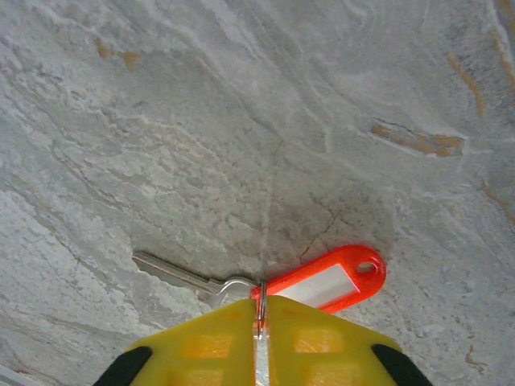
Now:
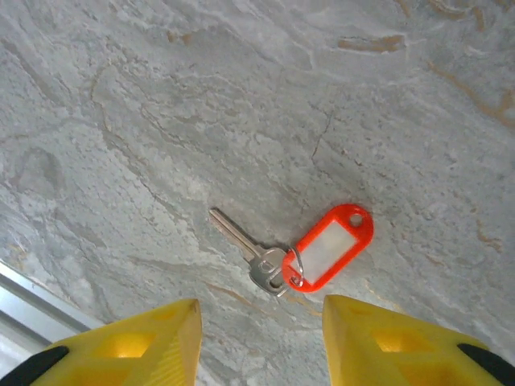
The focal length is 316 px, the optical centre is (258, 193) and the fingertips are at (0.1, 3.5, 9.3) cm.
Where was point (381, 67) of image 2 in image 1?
[420, 172]
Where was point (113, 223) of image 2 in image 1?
[18, 277]
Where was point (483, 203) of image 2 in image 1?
[483, 333]
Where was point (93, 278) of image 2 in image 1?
out of view
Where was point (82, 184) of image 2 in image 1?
out of view
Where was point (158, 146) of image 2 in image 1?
[83, 202]
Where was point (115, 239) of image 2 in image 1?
[22, 294]
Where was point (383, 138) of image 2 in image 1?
[396, 253]
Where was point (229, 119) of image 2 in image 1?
[192, 190]
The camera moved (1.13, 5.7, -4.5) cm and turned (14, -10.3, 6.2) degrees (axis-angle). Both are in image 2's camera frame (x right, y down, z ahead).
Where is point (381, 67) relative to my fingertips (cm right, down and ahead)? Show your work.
Match in image 1: (420, 172)
Lens distortion: small
Without the rotation = (420, 172) rotated by (-14, 10.3, -6.2) degrees = (502, 229)
Shift in y = 229 - 67 = 162 px
Pixels from centre = 229 - 193 = 36 px
Depth = (focal length · move down - pixels from centre · move ahead) / shift = (316 · 5.7 - 36 · (-4.5)) / 162 = (1801.2 - (-162)) / 162 = 1963.2 / 162 = 12.1 cm
Right of the camera = (x - centre x) · depth / focal length = (381 - 258) · 12.1 / 316 = 4.7 cm
Down from the camera = (y - centre y) · depth / focal length = (67 - 193) · 12.1 / 316 = -4.8 cm
Offset = (right, down, depth) - fingertips = (4.7, -4.8, 12.1) - (0.1, 3.5, 9.3) = (4.6, -8.3, 2.8) cm
Between the fingers? no
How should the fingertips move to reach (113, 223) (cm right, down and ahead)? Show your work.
Match in image 1: (18, 277)
Lens distortion: small
Without the rotation = (18, 277) rotated by (-14, 10.3, -6.2) degrees = (92, 375)
Shift in y = 375 - 223 = 152 px
Pixels from centre = 375 - 193 = 182 px
Depth = (focal length · move down - pixels from centre · move ahead) / shift = (316 · 5.7 - 182 · (-4.5)) / 152 = (1801.2 - (-819)) / 152 = 2620.2 / 152 = 17.2 cm
Right of the camera = (x - centre x) · depth / focal length = (113 - 258) · 17.2 / 316 = -7.9 cm
Down from the camera = (y - centre y) · depth / focal length = (223 - 193) · 17.2 / 316 = 1.6 cm
Offset = (right, down, depth) - fingertips = (-7.9, 1.6, 17.2) - (0.1, 3.5, 9.3) = (-8.0, -1.9, 7.9) cm
Between the fingers? no
